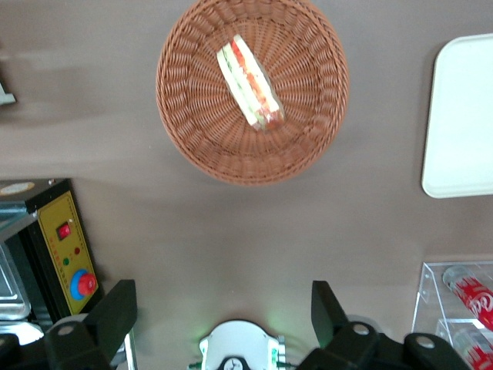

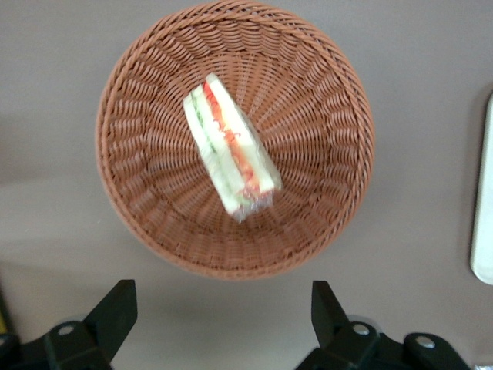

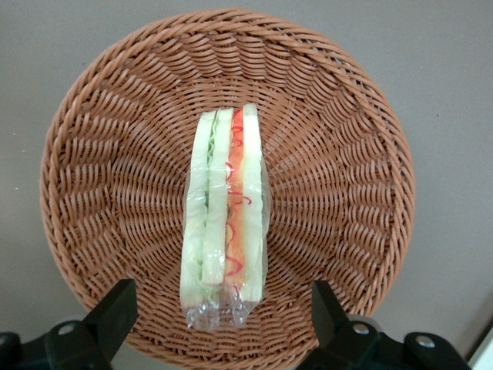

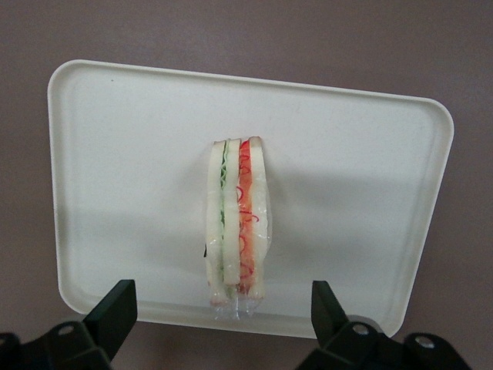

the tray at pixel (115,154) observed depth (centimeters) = 29.7
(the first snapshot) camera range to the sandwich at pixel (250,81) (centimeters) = 40.5
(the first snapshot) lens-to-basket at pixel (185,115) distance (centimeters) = 50.4
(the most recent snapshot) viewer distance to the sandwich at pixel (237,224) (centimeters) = 24.0
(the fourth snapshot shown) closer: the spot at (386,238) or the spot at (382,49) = spot at (382,49)
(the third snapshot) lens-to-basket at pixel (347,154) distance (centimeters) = 25.7
